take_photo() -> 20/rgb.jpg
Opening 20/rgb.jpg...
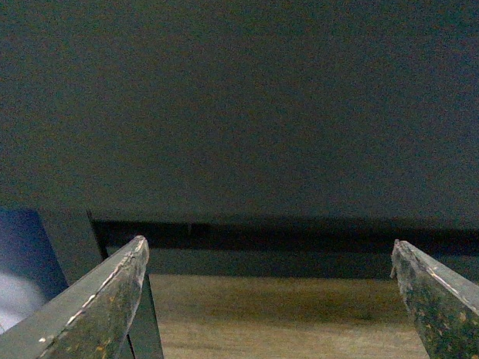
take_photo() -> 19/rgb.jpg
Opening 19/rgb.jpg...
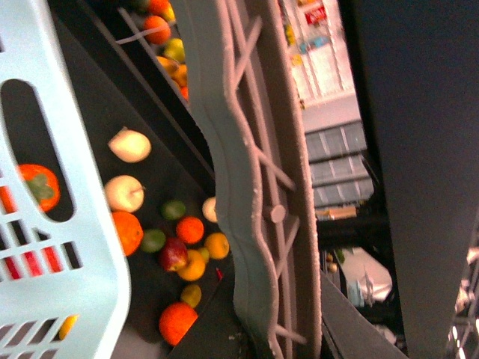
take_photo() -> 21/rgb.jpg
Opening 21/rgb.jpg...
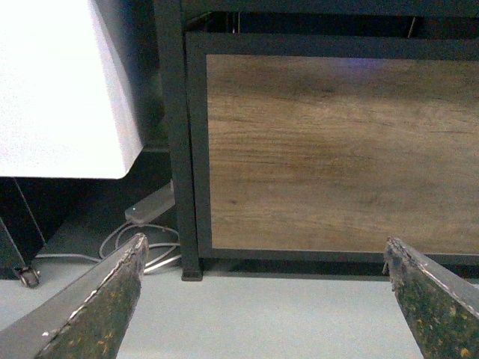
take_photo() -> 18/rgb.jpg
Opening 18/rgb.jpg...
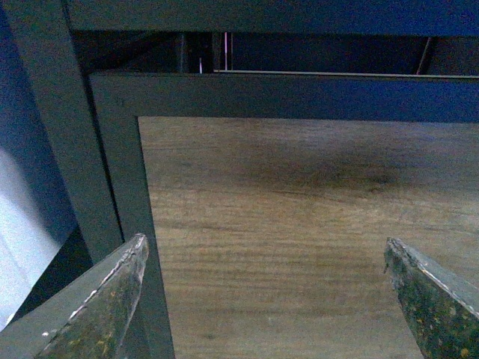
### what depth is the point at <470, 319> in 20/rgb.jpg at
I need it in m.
Close to 0.069 metres.

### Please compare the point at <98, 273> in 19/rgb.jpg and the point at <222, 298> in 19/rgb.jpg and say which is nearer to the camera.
The point at <222, 298> in 19/rgb.jpg is nearer.

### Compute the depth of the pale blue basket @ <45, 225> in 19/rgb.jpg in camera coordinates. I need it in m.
It's 0.231 metres away.

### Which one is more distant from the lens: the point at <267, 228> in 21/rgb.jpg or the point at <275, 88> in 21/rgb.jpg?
The point at <267, 228> in 21/rgb.jpg.

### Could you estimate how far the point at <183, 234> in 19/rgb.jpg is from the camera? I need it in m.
The point at <183, 234> in 19/rgb.jpg sits about 0.855 metres away.

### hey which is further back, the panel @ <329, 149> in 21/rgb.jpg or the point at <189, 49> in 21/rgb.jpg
the panel @ <329, 149> in 21/rgb.jpg

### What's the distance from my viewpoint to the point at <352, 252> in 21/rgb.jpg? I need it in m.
Roughly 0.629 metres.

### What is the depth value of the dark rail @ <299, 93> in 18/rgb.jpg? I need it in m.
Maybe 0.180 metres.

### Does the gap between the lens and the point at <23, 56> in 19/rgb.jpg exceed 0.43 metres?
no

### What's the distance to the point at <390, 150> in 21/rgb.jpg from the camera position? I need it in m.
0.494 metres or so.

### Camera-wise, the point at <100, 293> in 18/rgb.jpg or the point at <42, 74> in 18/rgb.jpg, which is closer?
Closer: the point at <100, 293> in 18/rgb.jpg

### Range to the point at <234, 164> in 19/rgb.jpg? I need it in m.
The camera is 0.063 metres from the point at <234, 164> in 19/rgb.jpg.

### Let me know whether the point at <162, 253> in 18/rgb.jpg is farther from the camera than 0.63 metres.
no

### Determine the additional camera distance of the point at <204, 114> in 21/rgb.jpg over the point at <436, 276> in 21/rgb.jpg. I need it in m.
Just about 0.393 metres.

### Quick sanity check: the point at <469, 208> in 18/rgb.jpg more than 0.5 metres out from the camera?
no

